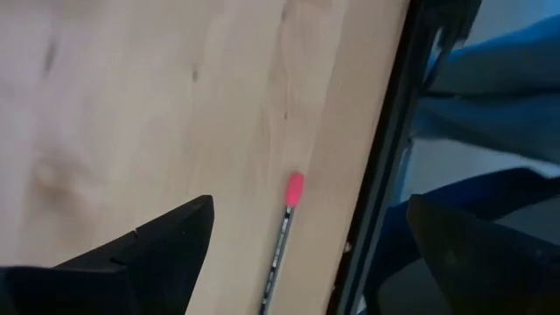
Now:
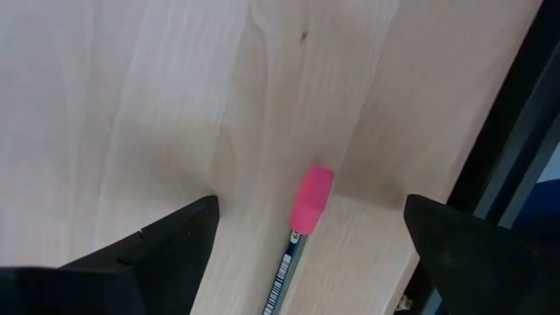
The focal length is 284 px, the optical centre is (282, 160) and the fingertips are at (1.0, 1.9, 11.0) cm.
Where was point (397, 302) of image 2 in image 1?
[343, 246]
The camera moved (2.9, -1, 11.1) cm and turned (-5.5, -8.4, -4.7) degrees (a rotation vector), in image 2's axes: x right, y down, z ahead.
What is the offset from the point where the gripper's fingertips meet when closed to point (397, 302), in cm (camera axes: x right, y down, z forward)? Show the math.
Same point in image 1: (343, 246)
Lens distortion: small
Without the rotation = (343, 246) rotated by (5.5, 8.4, 4.7) degrees = (380, 226)
Parallax in y = 226 - 302 = -76 px
Pixels from centre = 226 - 160 = 66 px
Depth = (focal length · move down - pixels from centre · move ahead) / parallax = (284 · (-1) - 66 · 11.1) / (-76) = (-284 - 732.6) / (-76) = -1016.6 / (-76) = 13.4 cm
Right of the camera = (x - centre x) · depth / focal length = (397 - 282) · 13.4 / 284 = 5.4 cm
Down from the camera = (y - centre y) · depth / focal length = (302 - 160) · 13.4 / 284 = 6.7 cm
From the fingertips = (right, down, depth) - fingertips = (5.4, 6.7, 13.4) - (1.0, 1.9, 11.0) = (4.4, 4.8, 2.4) cm
Between the fingers? no
